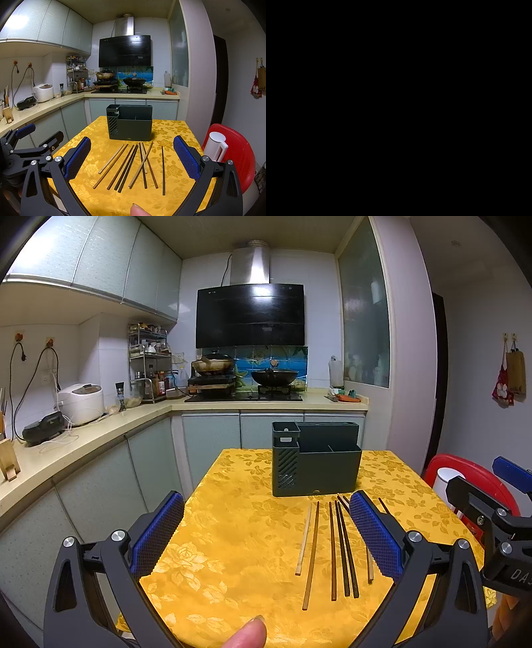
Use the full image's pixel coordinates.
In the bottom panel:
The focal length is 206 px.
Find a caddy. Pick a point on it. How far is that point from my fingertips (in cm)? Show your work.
Where the fingertips would meet: pixel (265, 490), depth: about 13.1 cm
Caddy: pixel (316, 460), depth: about 44.4 cm
Forward = object depth - fingertip depth = 44.4 - 13.1 = 31.3 cm
Right of the fingertips: about 11.3 cm
Down from the fingertips: about 1.7 cm
Distance = sqrt(forward^2 + right^2 + down^2) = sqrt(31.3^2 + 11.3^2 + 1.7^2) = 33.3 cm
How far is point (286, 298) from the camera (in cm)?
130.6
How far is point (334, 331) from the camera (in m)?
1.487
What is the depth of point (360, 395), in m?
1.209
